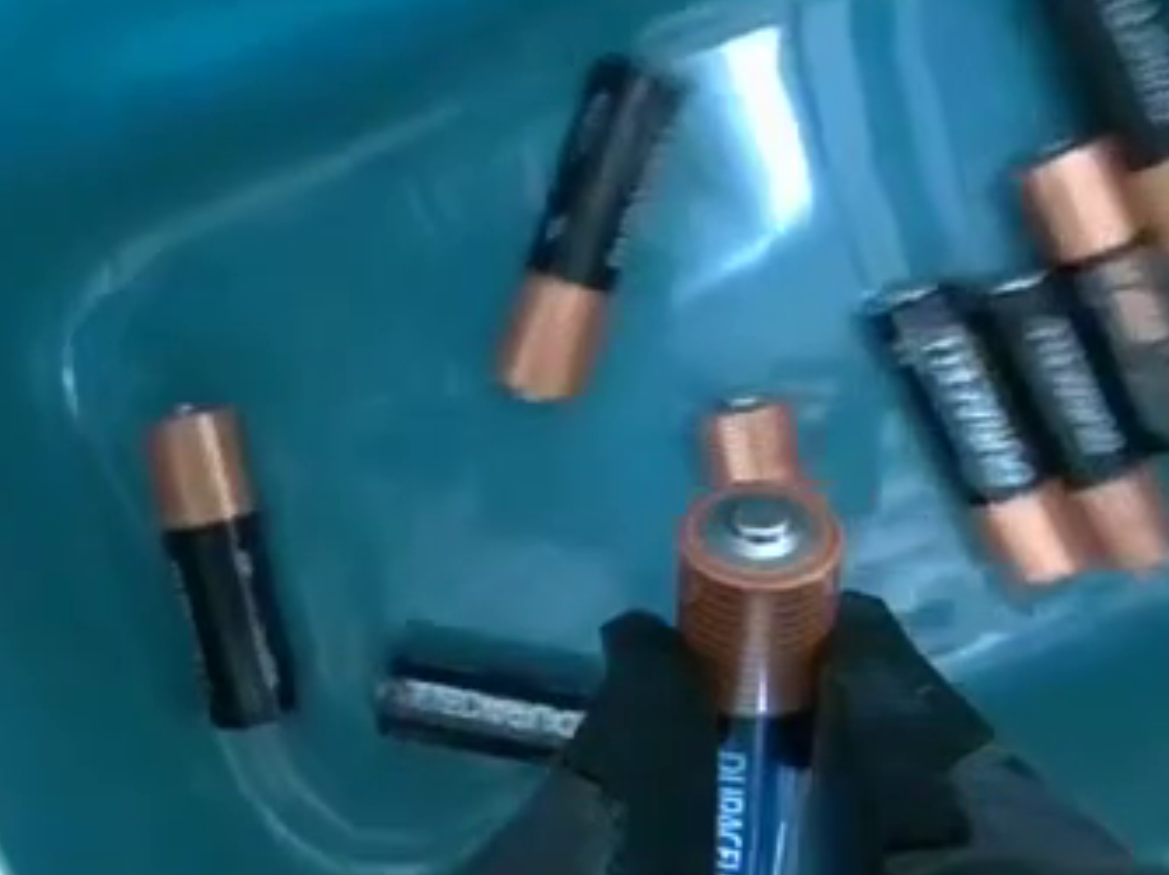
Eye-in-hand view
1. If you stood beside the camera facing the same way as the lens, which side is the dark copper-ended battery near (943, 355) on, right or left?
right
2. After the wrist spins the camera 360 degrees about its viewing axis, where does the copper-topped dark battery near (204, 491) appear, right or left?
left
3. If objects in the photo were listed from top to bottom, which of the dark copper-ended battery near (943, 355) or the copper-topped dark battery near (204, 491) would come earlier?
the dark copper-ended battery
4. If the copper-topped dark battery near (204, 491) and the dark copper-ended battery near (943, 355) exchange spots in this image, where does the copper-topped dark battery near (204, 491) sit relative to the dark copper-ended battery near (943, 355), right or left?
right
